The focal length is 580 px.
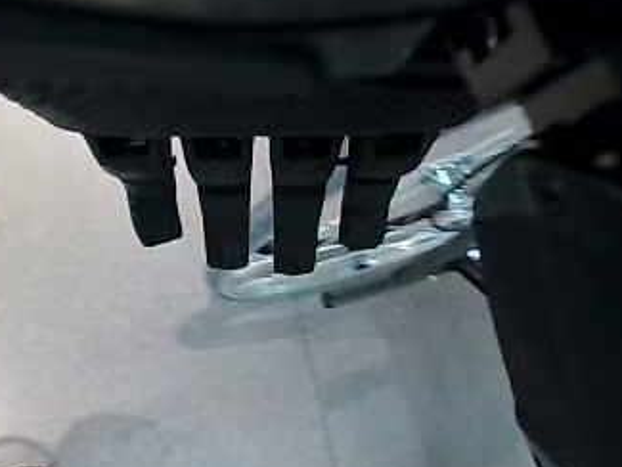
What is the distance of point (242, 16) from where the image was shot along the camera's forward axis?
0.068 metres

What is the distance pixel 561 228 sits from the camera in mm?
85

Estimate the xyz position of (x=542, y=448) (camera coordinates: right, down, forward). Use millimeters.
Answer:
(43, 40, 105)

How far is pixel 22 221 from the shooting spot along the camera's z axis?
581 millimetres

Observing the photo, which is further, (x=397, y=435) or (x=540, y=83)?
(x=397, y=435)

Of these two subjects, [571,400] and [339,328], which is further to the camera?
[339,328]

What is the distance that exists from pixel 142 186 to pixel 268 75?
0.094 m

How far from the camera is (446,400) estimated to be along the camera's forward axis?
0.705 metres

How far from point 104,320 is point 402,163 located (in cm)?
49.7

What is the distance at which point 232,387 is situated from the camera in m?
0.613

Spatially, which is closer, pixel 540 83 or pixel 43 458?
pixel 540 83

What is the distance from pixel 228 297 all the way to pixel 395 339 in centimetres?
20.9

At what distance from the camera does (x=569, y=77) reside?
0.086 m

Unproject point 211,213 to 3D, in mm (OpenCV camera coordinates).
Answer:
(-31, -6, 184)

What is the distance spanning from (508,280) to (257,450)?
56.8cm

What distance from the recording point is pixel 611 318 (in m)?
0.082

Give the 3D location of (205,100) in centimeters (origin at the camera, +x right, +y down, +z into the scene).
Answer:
(-1.4, -1.7, 8.1)

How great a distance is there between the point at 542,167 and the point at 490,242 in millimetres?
16

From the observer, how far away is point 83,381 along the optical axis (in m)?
0.566

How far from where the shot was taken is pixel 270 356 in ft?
2.079

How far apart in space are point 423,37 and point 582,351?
0.050m
